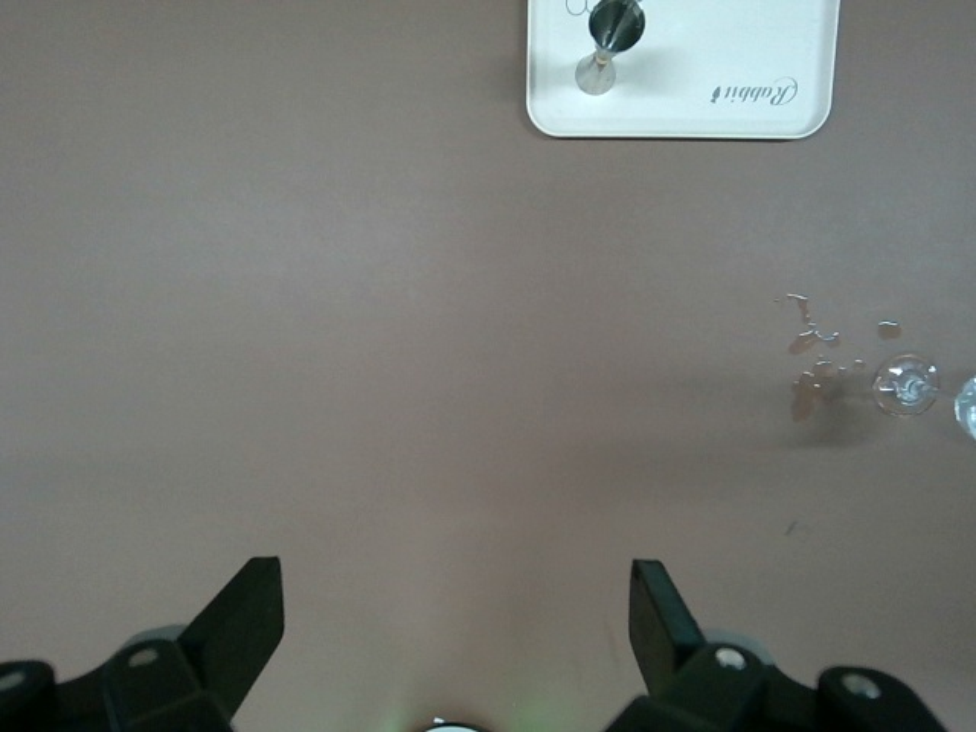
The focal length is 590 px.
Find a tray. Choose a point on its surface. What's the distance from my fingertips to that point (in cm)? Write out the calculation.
Where the fingertips would meet: pixel (455, 596), depth ≈ 16.4 cm
Tray: pixel (687, 69), depth ≈ 59.6 cm
Forward = object depth - fingertip depth = 59.6 - 16.4 = 43.2 cm
Right of the fingertips ≈ 20.8 cm
Down from the fingertips ≈ -37.0 cm
Straight-line distance = sqrt(forward^2 + right^2 + down^2) = sqrt(43.2^2 + 20.8^2 + (-37.0)^2) = 60.6 cm
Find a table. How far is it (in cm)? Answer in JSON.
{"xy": [453, 612], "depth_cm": 68.3}
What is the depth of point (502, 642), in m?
0.687
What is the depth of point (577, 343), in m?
0.638
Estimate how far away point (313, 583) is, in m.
0.683
